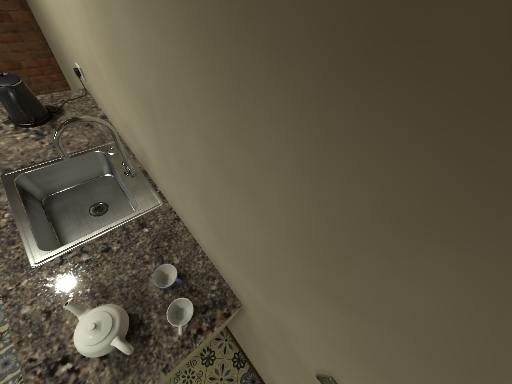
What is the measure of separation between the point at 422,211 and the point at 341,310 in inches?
9.43

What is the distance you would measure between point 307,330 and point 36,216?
122.1cm

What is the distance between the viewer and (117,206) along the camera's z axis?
116.8 centimetres

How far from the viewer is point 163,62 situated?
16.96 inches

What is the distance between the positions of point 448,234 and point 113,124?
1.556m

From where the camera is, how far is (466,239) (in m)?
0.172

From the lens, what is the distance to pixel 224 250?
0.703 m

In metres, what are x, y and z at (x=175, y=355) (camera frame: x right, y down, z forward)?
(-0.270, 0.547, 0.716)

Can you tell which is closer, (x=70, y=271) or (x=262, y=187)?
(x=262, y=187)

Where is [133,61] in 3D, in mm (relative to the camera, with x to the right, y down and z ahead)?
(-318, -339, 555)

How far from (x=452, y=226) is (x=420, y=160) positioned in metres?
0.061

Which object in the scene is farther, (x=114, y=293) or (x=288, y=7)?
(x=114, y=293)

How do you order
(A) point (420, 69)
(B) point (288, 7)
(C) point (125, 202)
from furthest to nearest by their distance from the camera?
(C) point (125, 202), (B) point (288, 7), (A) point (420, 69)

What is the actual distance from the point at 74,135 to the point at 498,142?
1.589m

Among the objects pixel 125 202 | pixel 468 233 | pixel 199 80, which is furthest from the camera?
pixel 125 202

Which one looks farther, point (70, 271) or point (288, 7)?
point (70, 271)

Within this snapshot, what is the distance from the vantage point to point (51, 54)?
2170mm

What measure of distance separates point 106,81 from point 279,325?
1.135 m

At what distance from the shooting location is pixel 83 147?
114.9 cm

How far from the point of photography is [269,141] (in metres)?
0.297

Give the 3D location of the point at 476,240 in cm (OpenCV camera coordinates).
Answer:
(17.2, 3.8, 16.7)

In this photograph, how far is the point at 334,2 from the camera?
0.548ft

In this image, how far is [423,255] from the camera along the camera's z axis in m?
0.204
